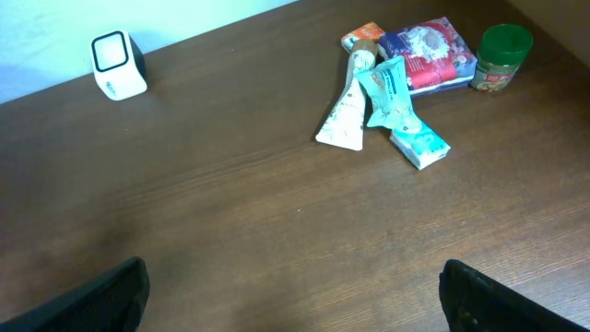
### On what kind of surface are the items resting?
A brown wooden surface

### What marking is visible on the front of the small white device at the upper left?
The front of the white device bears a dark outline in the shape of a rounded square.

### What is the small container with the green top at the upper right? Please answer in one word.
Jar

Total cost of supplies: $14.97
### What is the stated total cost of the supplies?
The stated total cost of the supplies is $14.97.

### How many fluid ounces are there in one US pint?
There are 16 US fluid ounces in one US pint.

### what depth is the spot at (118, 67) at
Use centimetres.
62.0cm

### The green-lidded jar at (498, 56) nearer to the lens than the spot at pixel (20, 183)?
yep

